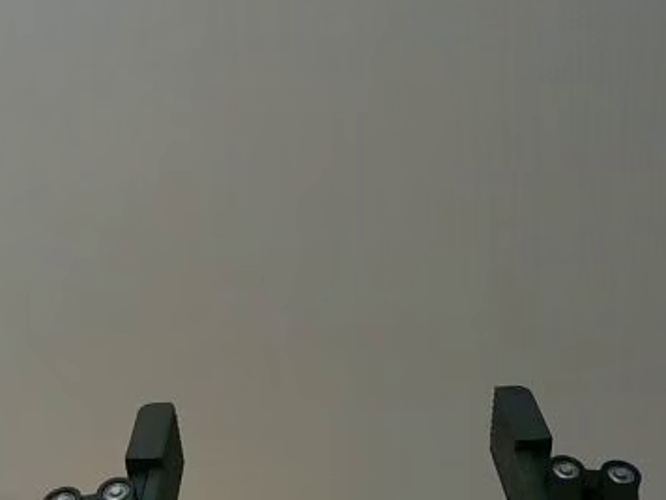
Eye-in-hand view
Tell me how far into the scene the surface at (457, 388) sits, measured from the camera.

approximately 334 mm

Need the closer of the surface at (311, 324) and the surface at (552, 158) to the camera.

the surface at (552, 158)

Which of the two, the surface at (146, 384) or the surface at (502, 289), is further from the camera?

the surface at (146, 384)

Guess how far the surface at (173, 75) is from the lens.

approximately 328 mm

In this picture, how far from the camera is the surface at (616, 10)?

approximately 269 mm

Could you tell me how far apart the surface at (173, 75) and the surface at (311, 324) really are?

approximately 130 mm

